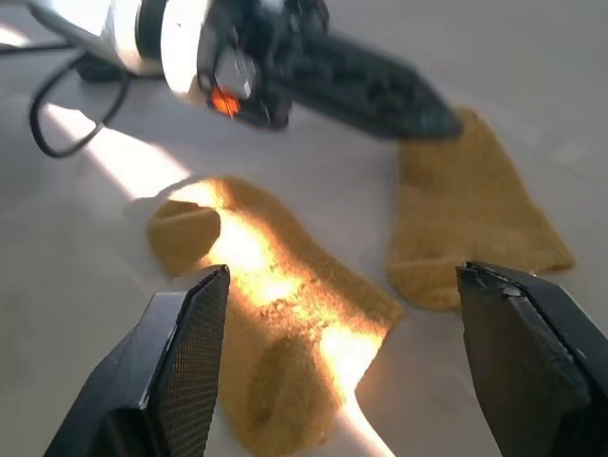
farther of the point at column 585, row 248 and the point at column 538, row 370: the point at column 585, row 248
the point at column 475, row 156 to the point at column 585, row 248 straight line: 0.079 m
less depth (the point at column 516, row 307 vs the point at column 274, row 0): the point at column 516, row 307
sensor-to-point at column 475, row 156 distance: 0.255 m
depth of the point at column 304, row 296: 0.199 m
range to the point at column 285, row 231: 0.230 m
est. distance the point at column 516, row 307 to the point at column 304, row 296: 0.132 m
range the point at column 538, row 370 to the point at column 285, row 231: 0.172 m
